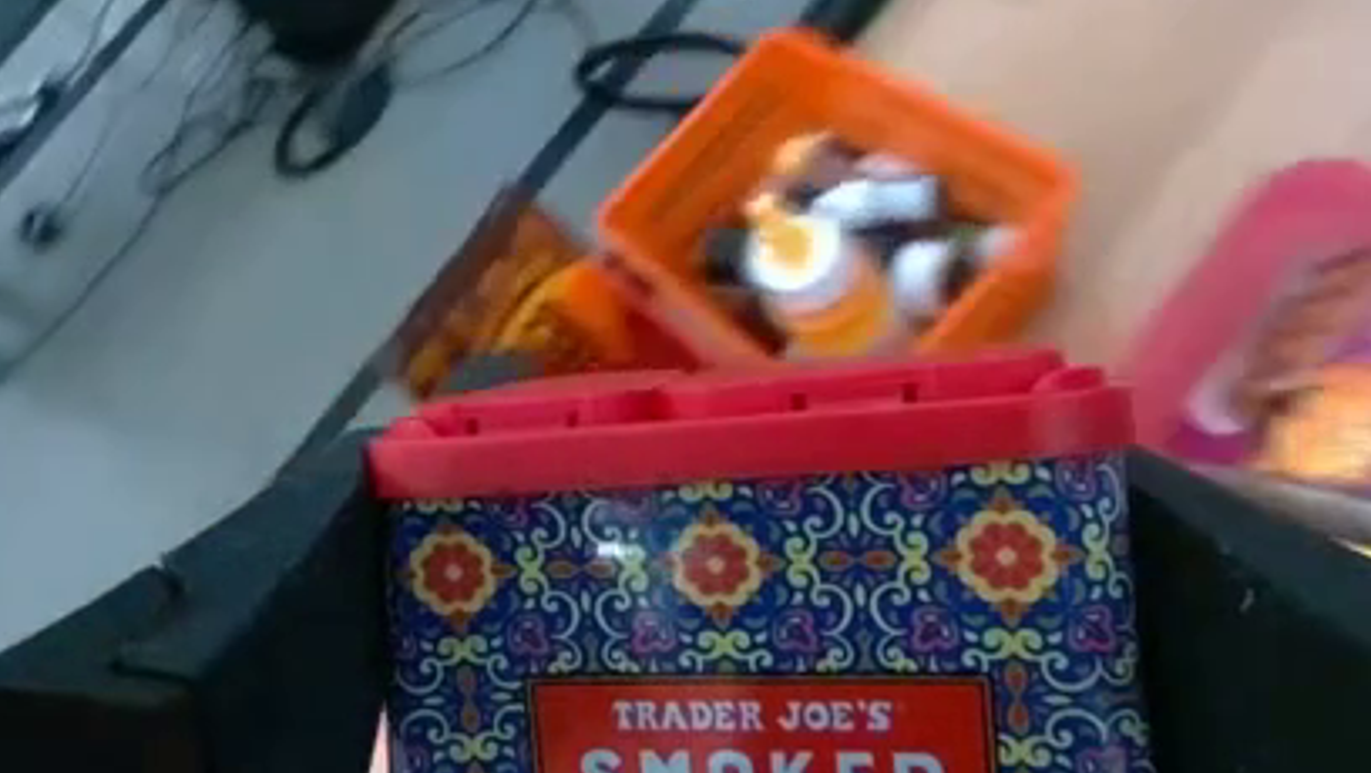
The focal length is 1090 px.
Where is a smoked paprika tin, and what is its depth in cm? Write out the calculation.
Pixel: (764, 599)
Opposite edges: (395, 651), (1130, 608)
Apparent size = √((1130 - 395)² + (651 - 608)²) = 736 px
Actual size ≈ 5.8 cm
Distance = focal length · actual size / apparent size = 1090 · 5.8 / 736 = 8.6 cm
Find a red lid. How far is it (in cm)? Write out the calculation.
Pixel: (606, 431)
Opposite edges: (369, 447), (1127, 400)
Apparent size = √((1127 - 369)² + (447 - 400)²) = 759 px
Actual size ≈ 6.1 cm
Distance = focal length · actual size / apparent size = 1090 · 6.1 / 759 = 8.8 cm
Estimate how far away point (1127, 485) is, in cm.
9.0
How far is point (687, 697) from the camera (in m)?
0.085
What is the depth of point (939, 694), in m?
0.081
